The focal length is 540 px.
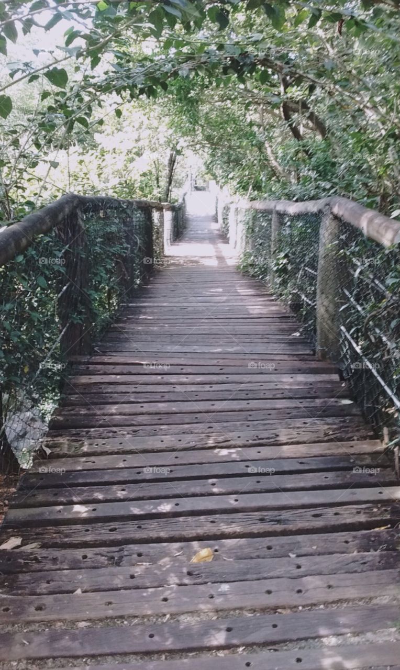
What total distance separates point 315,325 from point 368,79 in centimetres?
203

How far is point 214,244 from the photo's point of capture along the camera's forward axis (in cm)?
1484

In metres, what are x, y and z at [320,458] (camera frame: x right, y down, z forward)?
(0.61, 0.62, 2.69)

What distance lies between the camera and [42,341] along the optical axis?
3037 millimetres

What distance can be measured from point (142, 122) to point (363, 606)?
13188 mm

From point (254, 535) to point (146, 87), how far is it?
379cm

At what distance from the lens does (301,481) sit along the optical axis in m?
2.51

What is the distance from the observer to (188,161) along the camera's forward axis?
31031 millimetres

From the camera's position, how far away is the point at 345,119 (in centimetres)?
548

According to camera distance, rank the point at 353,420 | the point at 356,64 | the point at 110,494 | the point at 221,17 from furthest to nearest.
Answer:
the point at 356,64 > the point at 353,420 > the point at 110,494 > the point at 221,17

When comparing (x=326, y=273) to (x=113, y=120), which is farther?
(x=113, y=120)

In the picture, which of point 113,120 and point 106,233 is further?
point 113,120

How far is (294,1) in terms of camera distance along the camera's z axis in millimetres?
2354

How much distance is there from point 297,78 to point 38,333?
9.97ft

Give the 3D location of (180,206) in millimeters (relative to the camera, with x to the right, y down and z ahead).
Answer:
(-640, -4188, 17469)

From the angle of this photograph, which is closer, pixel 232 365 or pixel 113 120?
pixel 232 365

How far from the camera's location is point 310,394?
11.0 ft

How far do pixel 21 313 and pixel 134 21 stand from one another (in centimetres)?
147

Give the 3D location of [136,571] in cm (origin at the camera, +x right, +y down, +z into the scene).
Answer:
(-24, 88, 200)

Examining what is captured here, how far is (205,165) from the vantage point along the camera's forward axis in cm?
1669

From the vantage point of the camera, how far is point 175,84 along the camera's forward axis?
8.56 metres

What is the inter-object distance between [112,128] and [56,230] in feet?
36.8

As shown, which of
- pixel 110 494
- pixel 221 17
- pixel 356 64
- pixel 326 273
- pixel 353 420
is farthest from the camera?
pixel 356 64
